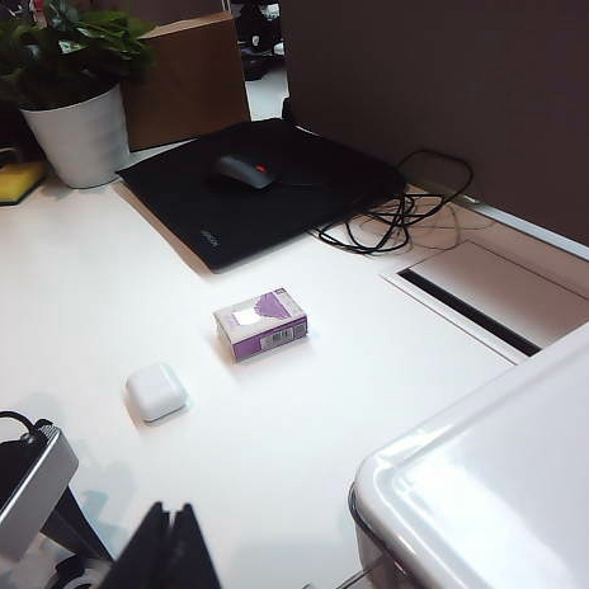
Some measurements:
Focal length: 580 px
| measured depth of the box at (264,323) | 0.525 m |
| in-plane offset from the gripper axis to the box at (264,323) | right 0.034 m; down 0.208 m |
